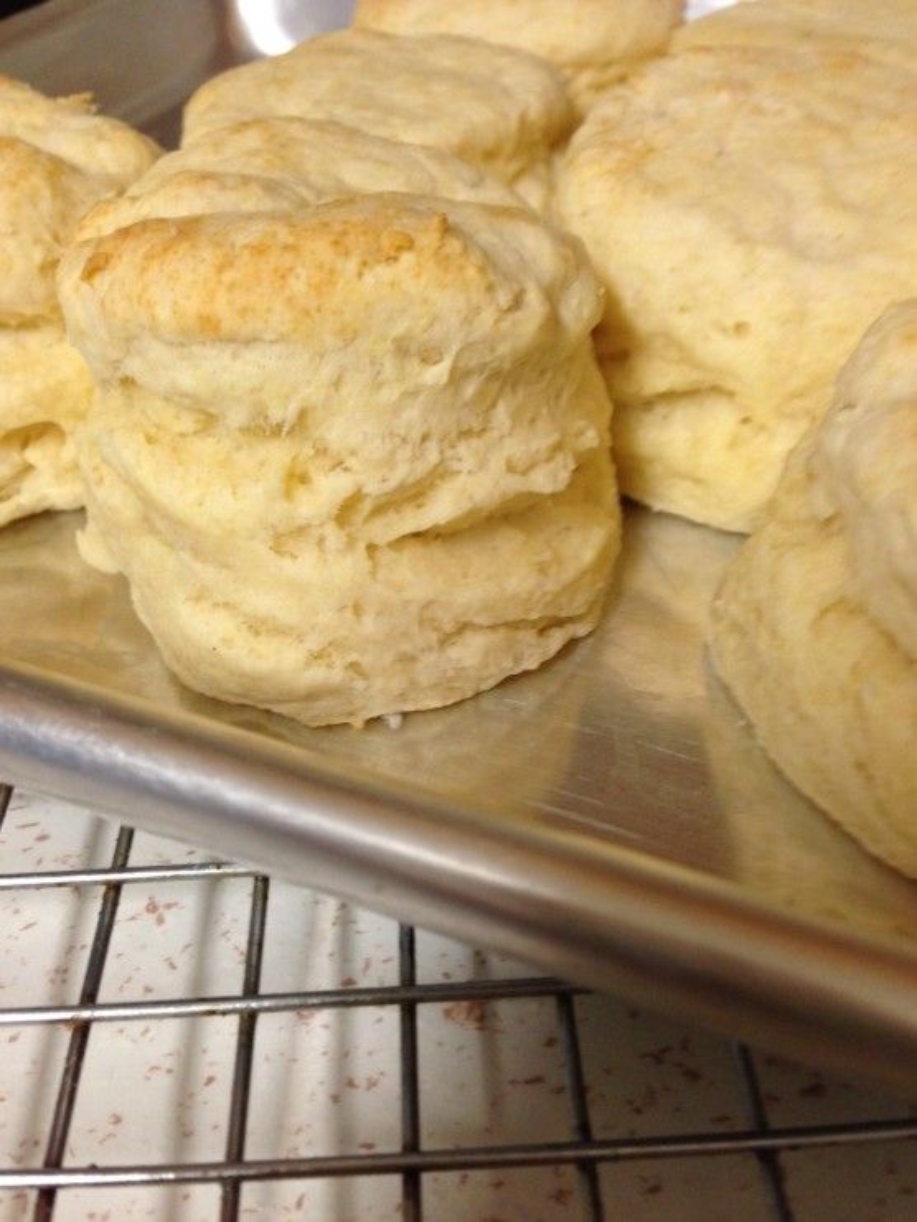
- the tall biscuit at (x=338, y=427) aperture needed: 65 mm
